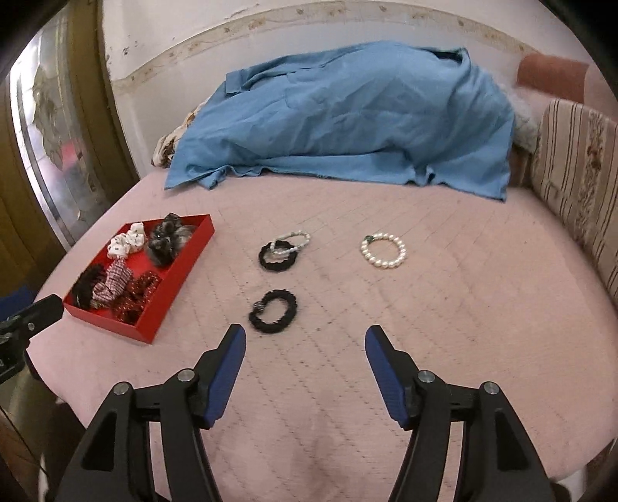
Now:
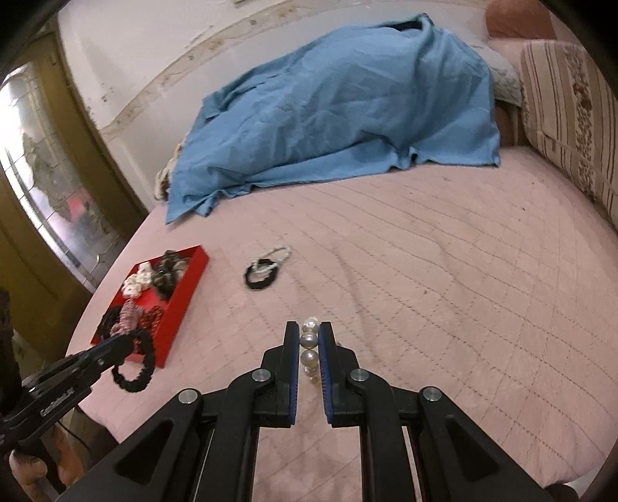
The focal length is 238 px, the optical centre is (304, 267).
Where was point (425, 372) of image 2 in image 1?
[449, 369]
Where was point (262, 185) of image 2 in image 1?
[275, 170]
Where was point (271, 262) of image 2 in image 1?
[291, 245]
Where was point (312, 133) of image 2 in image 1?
[339, 130]
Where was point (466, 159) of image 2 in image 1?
[477, 189]
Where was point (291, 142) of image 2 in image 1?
[315, 135]
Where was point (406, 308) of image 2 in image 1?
[430, 310]
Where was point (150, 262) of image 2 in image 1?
[143, 223]
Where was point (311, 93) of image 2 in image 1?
[348, 93]
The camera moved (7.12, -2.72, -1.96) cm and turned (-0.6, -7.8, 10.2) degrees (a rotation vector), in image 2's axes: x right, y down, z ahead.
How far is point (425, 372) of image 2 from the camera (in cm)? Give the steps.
Match in image 1: (449, 369)
Lens distortion: too large to triangulate
Depth by eye ≈ 18.5 cm
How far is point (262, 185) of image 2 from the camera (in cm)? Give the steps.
Match in image 1: (275, 170)
Lens distortion: too large to triangulate
Depth by eye ≈ 58.8 cm
